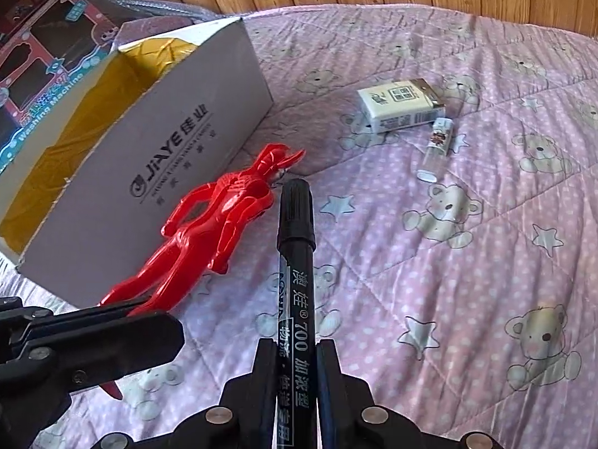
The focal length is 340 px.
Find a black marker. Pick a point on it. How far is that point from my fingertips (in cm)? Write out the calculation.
Where the fingertips would meet: at (296, 355), depth ≈ 12.9 cm
Black marker: at (295, 329), depth ≈ 12.0 cm
Forward = object depth - fingertip depth = 12.0 - 12.9 = -0.9 cm
Right of the fingertips ≈ -0.1 cm
Down from the fingertips ≈ -1.2 cm
Distance = √(forward² + right² + down²) = √((-0.9)² + (-0.1)² + (-1.2)²) = 1.5 cm
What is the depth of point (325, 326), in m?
0.229
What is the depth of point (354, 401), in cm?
8.9
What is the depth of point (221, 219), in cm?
12.3
